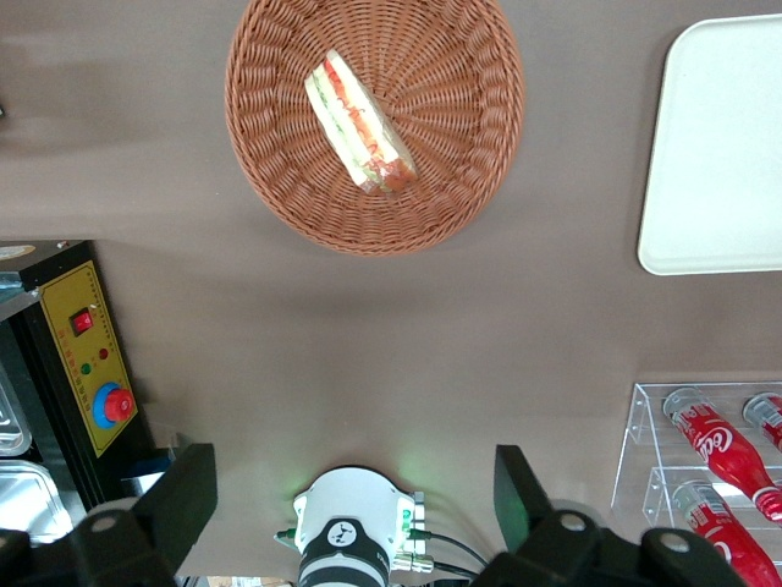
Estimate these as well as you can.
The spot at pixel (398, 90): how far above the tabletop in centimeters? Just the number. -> 1.7
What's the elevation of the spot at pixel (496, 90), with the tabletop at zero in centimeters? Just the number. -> 3.7
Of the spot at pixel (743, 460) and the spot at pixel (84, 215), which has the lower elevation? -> spot at pixel (84, 215)
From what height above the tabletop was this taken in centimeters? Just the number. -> 55.0
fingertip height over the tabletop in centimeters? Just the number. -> 42.3
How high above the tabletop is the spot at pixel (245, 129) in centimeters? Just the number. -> 4.7
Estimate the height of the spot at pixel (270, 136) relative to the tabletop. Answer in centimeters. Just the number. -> 2.2
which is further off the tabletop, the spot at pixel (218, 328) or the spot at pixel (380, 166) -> spot at pixel (380, 166)
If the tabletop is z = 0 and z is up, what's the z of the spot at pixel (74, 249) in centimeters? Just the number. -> 3.5
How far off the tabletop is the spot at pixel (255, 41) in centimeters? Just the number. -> 4.5
